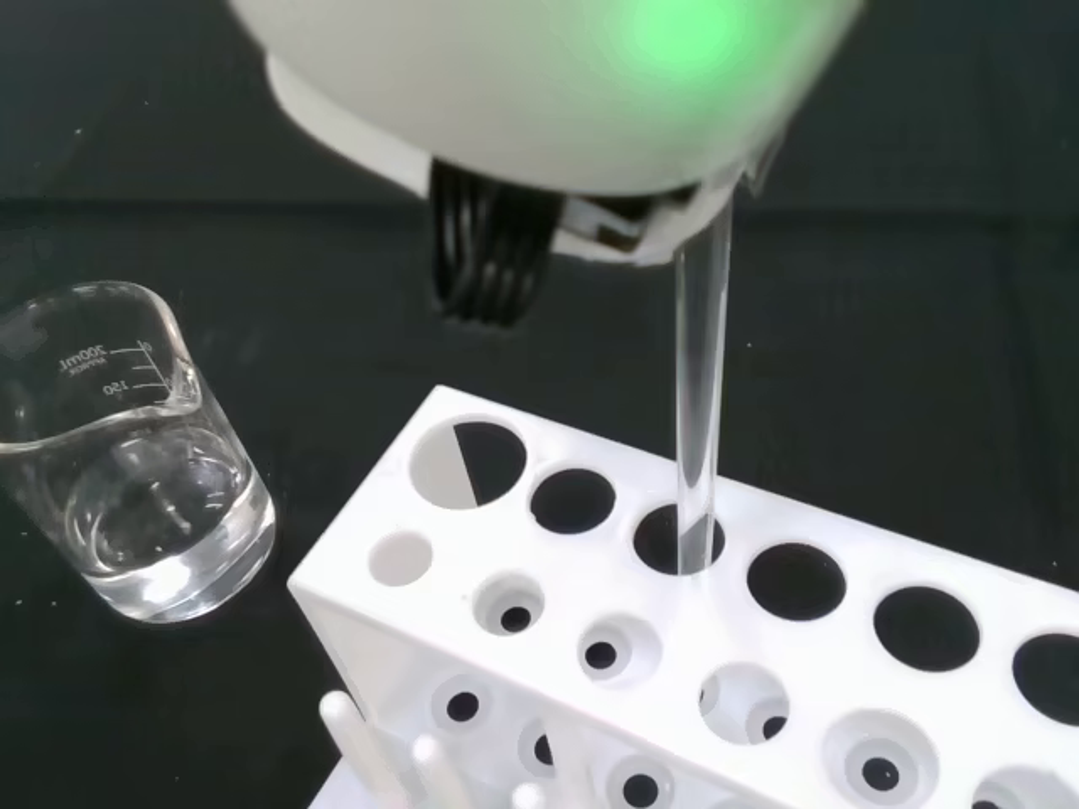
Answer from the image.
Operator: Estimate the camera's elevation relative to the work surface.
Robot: 30.0 centimeters
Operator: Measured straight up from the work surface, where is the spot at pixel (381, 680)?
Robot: 4.5 centimeters
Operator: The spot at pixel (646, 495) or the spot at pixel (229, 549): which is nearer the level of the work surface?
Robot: the spot at pixel (229, 549)
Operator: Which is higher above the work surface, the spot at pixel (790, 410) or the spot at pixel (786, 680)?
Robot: the spot at pixel (786, 680)
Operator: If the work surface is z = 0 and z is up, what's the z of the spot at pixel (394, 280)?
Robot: 0.0 centimeters
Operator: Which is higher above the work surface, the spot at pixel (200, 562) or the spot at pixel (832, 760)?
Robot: the spot at pixel (832, 760)
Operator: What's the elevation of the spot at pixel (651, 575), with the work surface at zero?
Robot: 9.6 centimeters
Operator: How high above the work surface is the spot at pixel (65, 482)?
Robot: 7.9 centimeters
